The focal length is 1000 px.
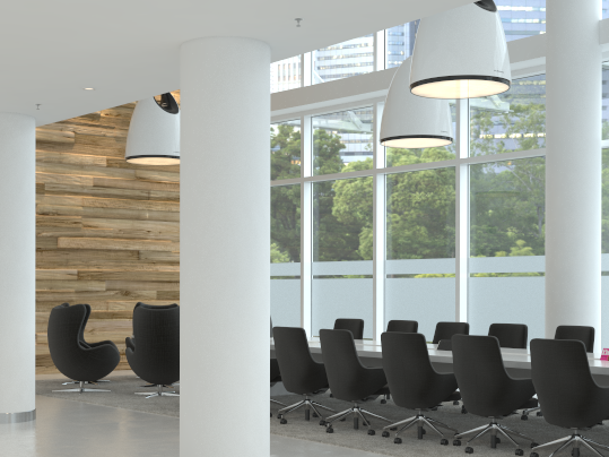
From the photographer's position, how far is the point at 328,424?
9173 mm

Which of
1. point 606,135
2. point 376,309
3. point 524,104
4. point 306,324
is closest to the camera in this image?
point 606,135

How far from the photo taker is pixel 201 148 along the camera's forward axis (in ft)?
23.1

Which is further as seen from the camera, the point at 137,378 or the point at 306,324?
the point at 306,324

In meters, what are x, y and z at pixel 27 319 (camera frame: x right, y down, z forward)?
(-2.80, 0.92, 9.99)

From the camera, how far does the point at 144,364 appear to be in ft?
39.7

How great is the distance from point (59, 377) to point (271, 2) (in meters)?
10.1

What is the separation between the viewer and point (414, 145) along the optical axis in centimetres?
1230

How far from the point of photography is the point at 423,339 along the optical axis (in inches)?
335

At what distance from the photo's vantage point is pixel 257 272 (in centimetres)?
708

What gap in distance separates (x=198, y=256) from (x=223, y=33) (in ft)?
5.07

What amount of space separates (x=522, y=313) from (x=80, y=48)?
8194 millimetres

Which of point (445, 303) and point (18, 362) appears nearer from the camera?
point (18, 362)

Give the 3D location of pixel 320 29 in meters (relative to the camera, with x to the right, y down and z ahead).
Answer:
(0.10, -1.34, 6.93)

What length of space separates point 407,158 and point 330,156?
63.7 inches

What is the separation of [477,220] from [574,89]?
8.81ft

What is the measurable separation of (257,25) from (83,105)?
338 centimetres

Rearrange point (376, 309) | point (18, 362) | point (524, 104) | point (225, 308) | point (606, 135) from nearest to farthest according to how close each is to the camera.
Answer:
point (225, 308), point (18, 362), point (606, 135), point (524, 104), point (376, 309)

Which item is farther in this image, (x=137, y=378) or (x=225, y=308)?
(x=137, y=378)

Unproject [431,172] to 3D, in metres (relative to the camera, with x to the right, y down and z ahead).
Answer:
(1.86, -0.82, 14.99)

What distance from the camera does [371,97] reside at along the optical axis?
51.3 feet

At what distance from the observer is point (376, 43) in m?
15.7

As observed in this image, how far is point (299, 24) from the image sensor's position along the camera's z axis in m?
6.78
